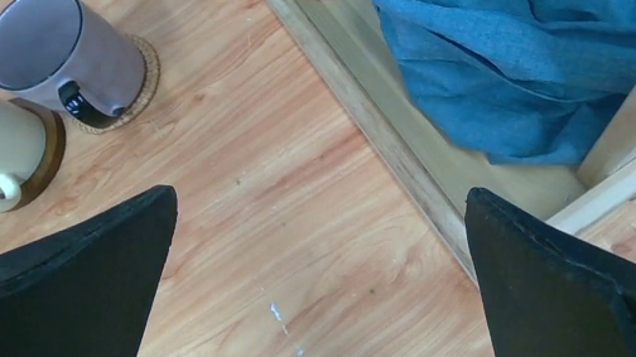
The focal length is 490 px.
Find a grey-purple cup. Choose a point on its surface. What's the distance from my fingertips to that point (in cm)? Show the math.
Where the fingertips would meet: at (318, 201), depth ~ 14.9 cm
Grey-purple cup: at (53, 52), depth ~ 38.5 cm
Forward = object depth - fingertip depth = 38.5 - 14.9 = 23.6 cm
Right of the fingertips ~ -22.0 cm
Down from the fingertips ~ -8.6 cm
Straight-line distance = sqrt(forward**2 + right**2 + down**2) = sqrt(23.6**2 + (-22.0)**2 + (-8.6)**2) = 33.4 cm
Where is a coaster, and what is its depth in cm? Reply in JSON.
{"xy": [150, 58], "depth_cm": 44.9}
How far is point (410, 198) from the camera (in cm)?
35.0
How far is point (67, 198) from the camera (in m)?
0.426
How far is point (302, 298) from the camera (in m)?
0.347
